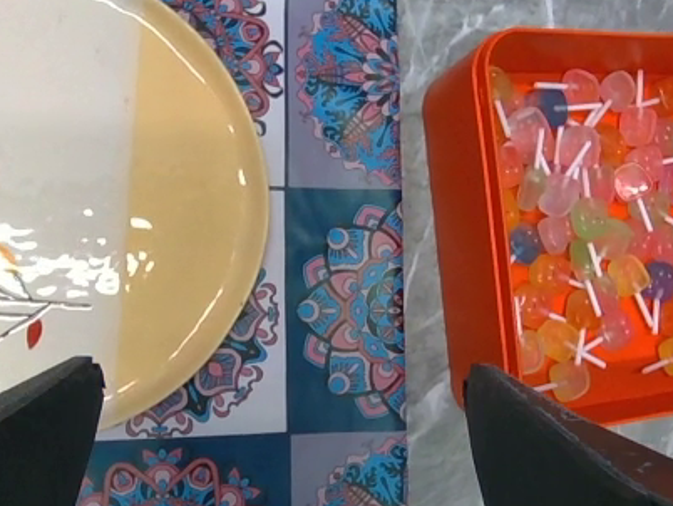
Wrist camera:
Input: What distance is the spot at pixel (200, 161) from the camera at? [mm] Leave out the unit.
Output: 298
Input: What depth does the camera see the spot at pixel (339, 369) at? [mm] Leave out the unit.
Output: 313
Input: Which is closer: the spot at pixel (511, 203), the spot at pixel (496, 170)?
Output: spot at pixel (496, 170)
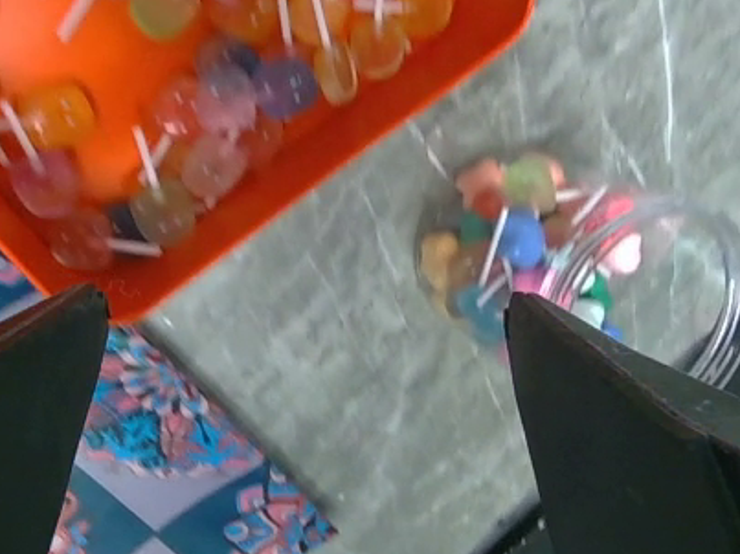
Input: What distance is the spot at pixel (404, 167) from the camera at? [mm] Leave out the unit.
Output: 295
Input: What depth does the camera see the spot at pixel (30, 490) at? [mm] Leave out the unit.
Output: 114
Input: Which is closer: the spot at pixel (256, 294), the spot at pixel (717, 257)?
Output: spot at pixel (256, 294)
